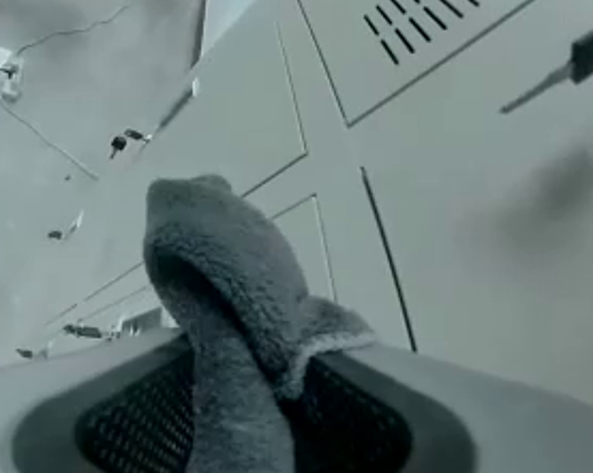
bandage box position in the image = Can't see any bandage box.
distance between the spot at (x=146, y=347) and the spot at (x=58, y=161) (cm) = 113.6
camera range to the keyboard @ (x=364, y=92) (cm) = Not in the image.
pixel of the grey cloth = (x=232, y=388)
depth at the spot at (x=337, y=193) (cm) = 16.5
